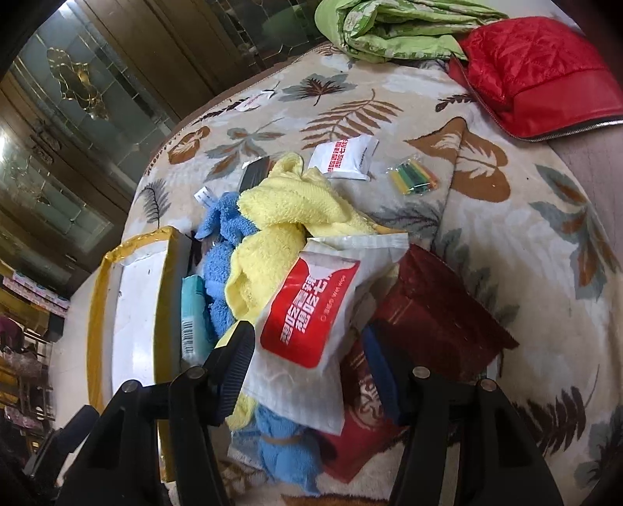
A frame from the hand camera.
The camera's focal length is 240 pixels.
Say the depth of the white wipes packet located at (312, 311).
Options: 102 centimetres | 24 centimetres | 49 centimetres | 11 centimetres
11 centimetres
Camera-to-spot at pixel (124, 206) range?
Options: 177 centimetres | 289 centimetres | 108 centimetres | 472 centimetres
108 centimetres
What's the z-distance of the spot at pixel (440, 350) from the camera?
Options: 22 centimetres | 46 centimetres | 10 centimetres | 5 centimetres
10 centimetres
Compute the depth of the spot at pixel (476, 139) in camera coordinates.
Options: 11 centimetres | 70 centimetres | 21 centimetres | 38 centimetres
21 centimetres
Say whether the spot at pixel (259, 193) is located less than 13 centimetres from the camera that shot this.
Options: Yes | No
No
